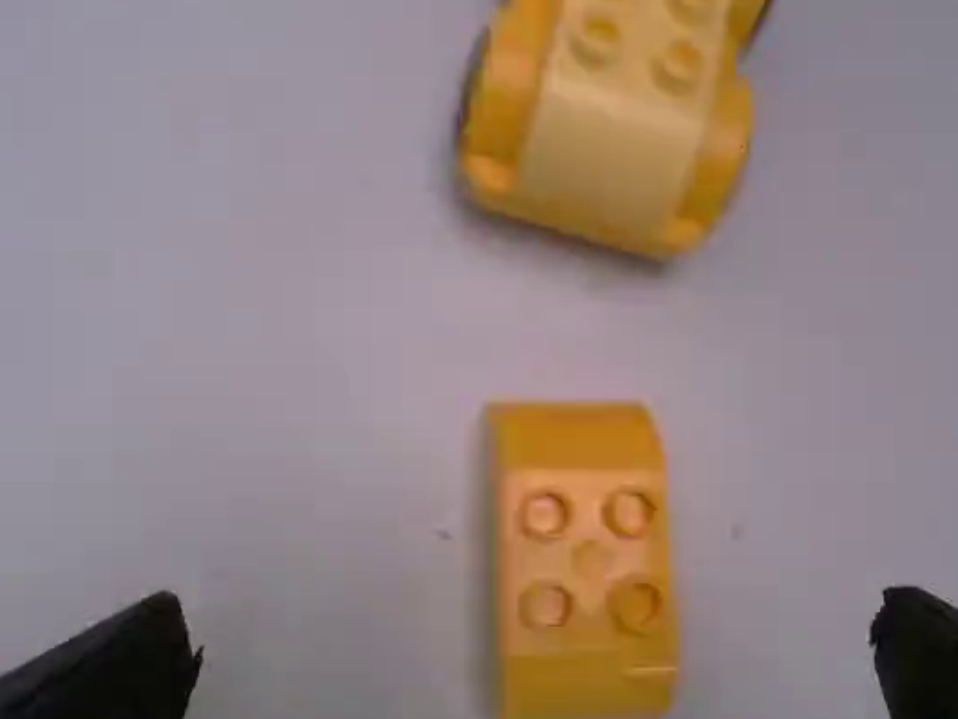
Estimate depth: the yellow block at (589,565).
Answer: The depth is 128 millimeters.
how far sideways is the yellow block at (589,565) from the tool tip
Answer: Probably 10 millimeters right.
